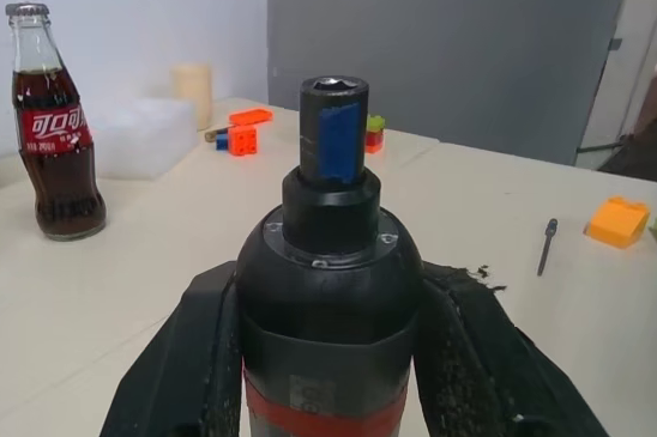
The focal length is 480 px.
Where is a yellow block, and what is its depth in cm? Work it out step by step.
Position in the image: (620, 222)
Opposite edges: (608, 244), (627, 200)
Size in pixels = sqrt((627 - 608)^2 + (244 - 200)^2) = 48 px
Real size: about 4.1 cm
Distance = focal length * real size / size in pixels = 480 * 4.1 / 48 = 41.0 cm
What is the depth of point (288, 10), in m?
0.88
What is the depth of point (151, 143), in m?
0.52
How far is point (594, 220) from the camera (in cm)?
40.3
